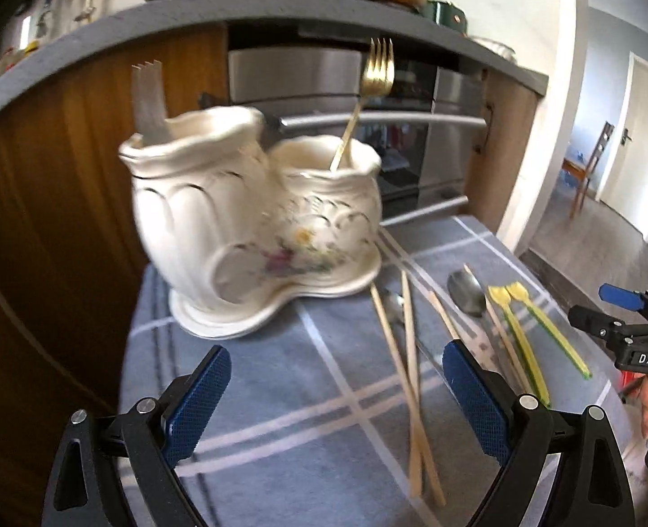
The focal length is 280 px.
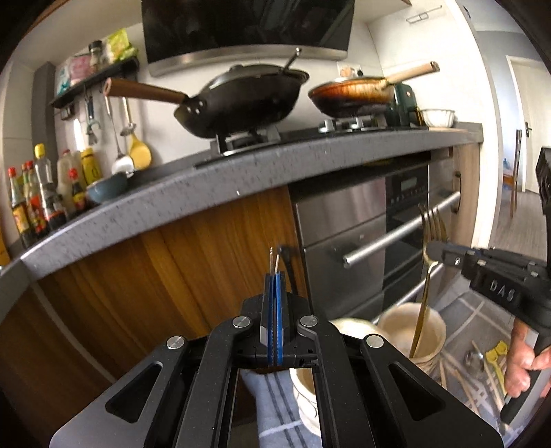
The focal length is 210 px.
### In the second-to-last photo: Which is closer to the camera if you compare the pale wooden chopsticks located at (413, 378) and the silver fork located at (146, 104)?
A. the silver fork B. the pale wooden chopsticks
A

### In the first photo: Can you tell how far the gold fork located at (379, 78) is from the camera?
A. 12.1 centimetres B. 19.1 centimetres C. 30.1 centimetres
B

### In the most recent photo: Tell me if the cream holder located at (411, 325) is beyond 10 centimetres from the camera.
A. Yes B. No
A

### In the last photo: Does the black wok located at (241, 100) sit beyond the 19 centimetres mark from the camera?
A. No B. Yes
B

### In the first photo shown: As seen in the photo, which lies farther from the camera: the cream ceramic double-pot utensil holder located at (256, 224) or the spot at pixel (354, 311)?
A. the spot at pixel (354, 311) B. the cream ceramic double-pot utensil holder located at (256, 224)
A

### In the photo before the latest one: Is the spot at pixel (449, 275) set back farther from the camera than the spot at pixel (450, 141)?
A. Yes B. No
B

